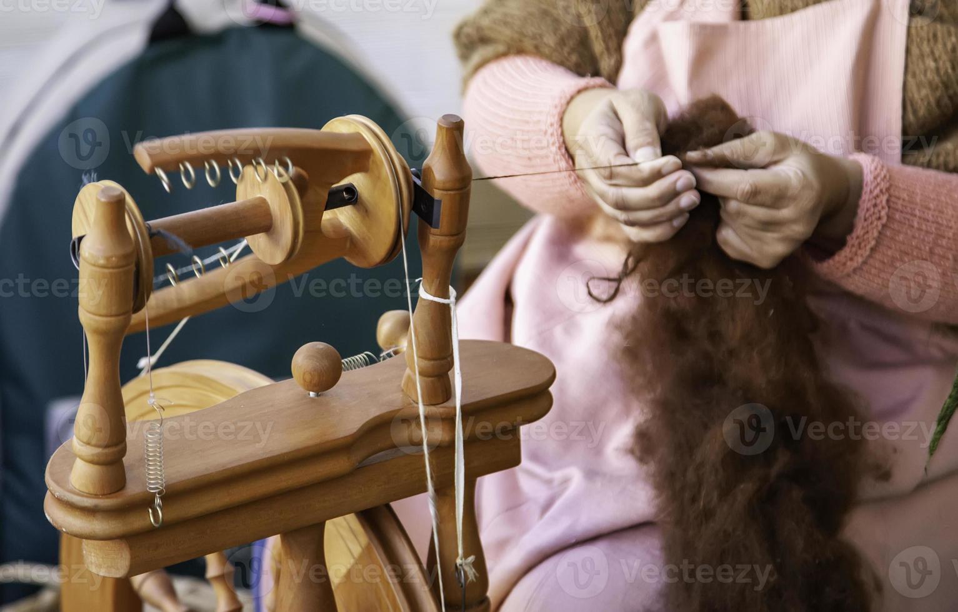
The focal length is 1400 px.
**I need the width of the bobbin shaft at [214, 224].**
0.020 m

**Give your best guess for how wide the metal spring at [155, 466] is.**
0.009 m

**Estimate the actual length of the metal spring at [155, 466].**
0.065 m

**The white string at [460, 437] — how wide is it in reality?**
0.003 m

